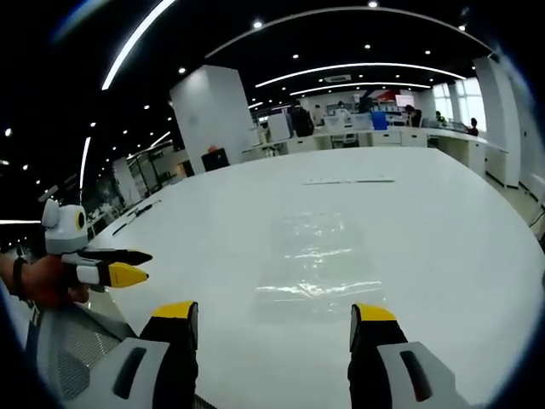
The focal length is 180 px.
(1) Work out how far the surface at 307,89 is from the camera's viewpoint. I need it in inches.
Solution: It's about 182.1 in away.
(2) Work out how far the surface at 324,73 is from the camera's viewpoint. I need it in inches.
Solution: It's about 156.9 in away.
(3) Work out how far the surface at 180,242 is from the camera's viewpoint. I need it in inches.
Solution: It's about 16.8 in away.
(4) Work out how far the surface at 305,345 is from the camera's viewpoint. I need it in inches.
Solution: It's about 6.1 in away.
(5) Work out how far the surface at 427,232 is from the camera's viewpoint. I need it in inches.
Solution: It's about 9.2 in away.
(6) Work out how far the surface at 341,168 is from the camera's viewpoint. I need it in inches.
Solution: It's about 25.6 in away.
